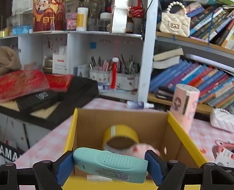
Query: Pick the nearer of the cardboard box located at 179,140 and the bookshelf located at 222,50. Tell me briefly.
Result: It looks like the cardboard box is nearer.
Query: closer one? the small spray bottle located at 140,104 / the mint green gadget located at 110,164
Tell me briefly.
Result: The mint green gadget.
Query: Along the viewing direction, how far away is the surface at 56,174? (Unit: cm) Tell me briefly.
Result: Its depth is about 9.0 centimeters.
